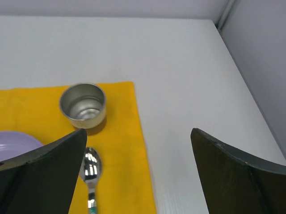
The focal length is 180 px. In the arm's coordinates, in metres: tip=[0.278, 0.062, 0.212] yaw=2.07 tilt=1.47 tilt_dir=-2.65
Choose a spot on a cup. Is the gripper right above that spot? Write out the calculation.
Cup: at (83, 105)
Where the gripper would land: (132, 181)
Offset right in the image ≈ -0.104 m
Offset up in the image ≈ 0.139 m
Image right, in the arm's axes = (cos(yaw), sin(yaw)) = (cos(2.07), sin(2.07)) = (-0.479, 0.878)
Image up, in the arm's axes = (-sin(yaw), cos(yaw)) = (-0.878, -0.479)
Move = offset right × image right + offset up × image up = -0.104 × (-0.479, 0.878) + 0.139 × (-0.878, -0.479) = (-0.072, -0.158) m
Goal = tip + move = (0.278, 0.062) + (-0.072, -0.158) = (0.206, -0.096) m
Length of the move = √((-0.072)² + (-0.158)²) = 0.174 m
Lined up (within 0.02 m)? 0.174 ≥ 0.02, so no
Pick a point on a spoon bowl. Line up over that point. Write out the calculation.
Spoon bowl: at (90, 168)
Where the gripper would land: (132, 181)
Offset right in the image ≈ -0.072 m
Offset up in the image ≈ 0.015 m
Image right, in the arm's axes = (cos(yaw), sin(yaw)) = (cos(2.07), sin(2.07)) = (-0.479, 0.878)
Image up, in the arm's axes = (-sin(yaw), cos(yaw)) = (-0.878, -0.479)
Move = offset right × image right + offset up × image up = -0.072 × (-0.479, 0.878) + 0.015 × (-0.878, -0.479) = (0.021, -0.070) m
Goal = tip + move = (0.278, 0.062) + (0.021, -0.070) = (0.299, -0.008) m
Length of the move = √(0.021² + (-0.070)²) = 0.073 m
Lined up before the move (within 0.02 m)? 0.073 ≥ 0.02, so no
